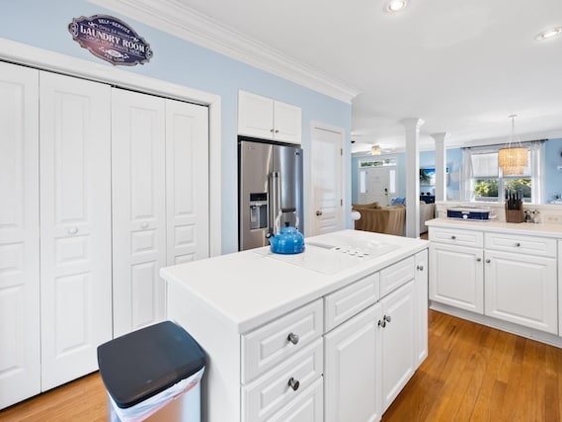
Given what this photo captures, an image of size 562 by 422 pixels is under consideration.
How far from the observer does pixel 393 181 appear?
926 centimetres

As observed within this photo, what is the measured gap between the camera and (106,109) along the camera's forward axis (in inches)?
70.2

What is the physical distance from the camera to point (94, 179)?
176 centimetres

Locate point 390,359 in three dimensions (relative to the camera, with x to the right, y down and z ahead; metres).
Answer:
(0.56, 0.75, 1.41)

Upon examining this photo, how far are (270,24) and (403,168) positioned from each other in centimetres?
807

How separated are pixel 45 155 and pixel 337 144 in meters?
2.75

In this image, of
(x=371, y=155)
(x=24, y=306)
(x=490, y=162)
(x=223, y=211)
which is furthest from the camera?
(x=371, y=155)

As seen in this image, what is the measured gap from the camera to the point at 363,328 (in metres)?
1.21

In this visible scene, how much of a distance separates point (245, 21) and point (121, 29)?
0.82 m

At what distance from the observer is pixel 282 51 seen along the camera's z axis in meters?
2.49

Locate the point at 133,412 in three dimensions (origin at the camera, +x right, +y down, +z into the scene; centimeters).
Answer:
(-42, 58, 81)

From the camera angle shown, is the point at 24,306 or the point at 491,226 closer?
the point at 24,306

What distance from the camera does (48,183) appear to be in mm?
1631

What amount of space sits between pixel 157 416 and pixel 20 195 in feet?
4.73

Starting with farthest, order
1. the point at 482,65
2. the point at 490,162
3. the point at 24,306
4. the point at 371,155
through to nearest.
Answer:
the point at 371,155 > the point at 490,162 > the point at 482,65 > the point at 24,306

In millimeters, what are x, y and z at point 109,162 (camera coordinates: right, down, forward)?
(-1101, -311, 1809)

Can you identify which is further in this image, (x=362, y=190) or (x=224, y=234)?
(x=362, y=190)

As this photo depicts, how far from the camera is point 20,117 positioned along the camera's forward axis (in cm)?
154

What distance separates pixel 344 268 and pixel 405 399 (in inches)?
41.0

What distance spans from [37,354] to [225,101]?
2088 millimetres

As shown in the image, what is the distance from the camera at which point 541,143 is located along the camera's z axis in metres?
6.40

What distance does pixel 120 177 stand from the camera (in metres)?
1.86
